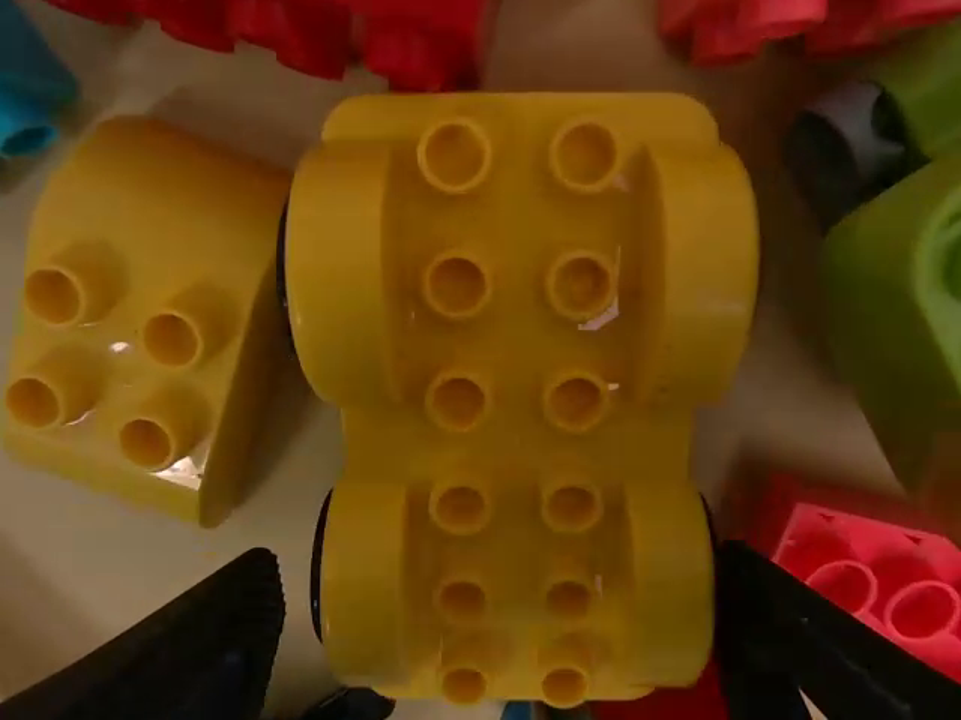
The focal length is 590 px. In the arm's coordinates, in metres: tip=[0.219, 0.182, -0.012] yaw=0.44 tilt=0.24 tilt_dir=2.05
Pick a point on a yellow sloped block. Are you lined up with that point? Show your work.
Yellow sloped block: pixel (128, 321)
Where the gripper would land: (496, 578)
Error right in the image ≈ -0.051 m
Error up in the image ≈ 0.043 m
Image right, in the arm's axes = (cos(yaw), sin(yaw)) = (cos(0.44), sin(0.44)) = (0.905, 0.426)
Image up, in the arm's axes = (-sin(yaw), cos(yaw)) = (-0.426, 0.905)
Move = error right · image right + error up · image up = -0.051 · (0.905, 0.426) + 0.043 · (-0.426, 0.905) = (-0.064, 0.017) m
Target = tip + move = (0.219, 0.182) + (-0.064, 0.017) = (0.155, 0.199) m
Length of the move = √((-0.064)² + 0.017²) = 0.066 m
Lined up (within 0.02 m)? 0.066 ≥ 0.02, so no
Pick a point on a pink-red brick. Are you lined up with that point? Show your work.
Pink-red brick: pixel (879, 576)
Where the gripper would land: (496, 578)
Error right in the image ≈ 0.068 m
Error up in the image ≈ -0.006 m
Image right, in the arm's axes = (cos(yaw), sin(yaw)) = (cos(0.44), sin(0.44)) = (0.905, 0.426)
Image up, in the arm's axes = (-sin(yaw), cos(yaw)) = (-0.426, 0.905)
Move = error right · image right + error up · image up = 0.068 · (0.905, 0.426) + (-0.006) · (-0.426, 0.905) = (0.064, 0.024) m
Target = tip + move = (0.219, 0.182) + (0.064, 0.024) = (0.283, 0.206) m
Length of the move = √(0.064² + 0.024²) = 0.068 m
Lined up (within 0.02 m)? 0.068 ≥ 0.02, so no
